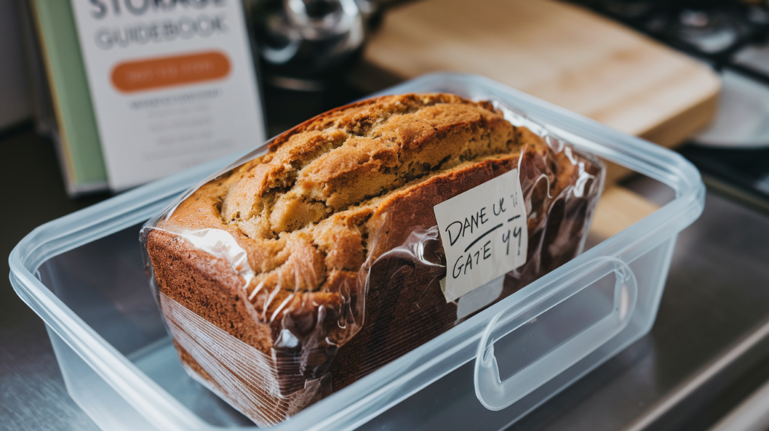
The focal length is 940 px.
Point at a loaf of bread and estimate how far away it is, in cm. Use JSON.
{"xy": [347, 244], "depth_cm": 38.6}
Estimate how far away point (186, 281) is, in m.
0.403
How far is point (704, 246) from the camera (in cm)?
56.0
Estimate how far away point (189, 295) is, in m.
0.405
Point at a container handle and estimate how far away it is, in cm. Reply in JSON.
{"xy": [568, 348], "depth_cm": 42.5}
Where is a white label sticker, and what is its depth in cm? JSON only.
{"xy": [482, 233], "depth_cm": 41.7}
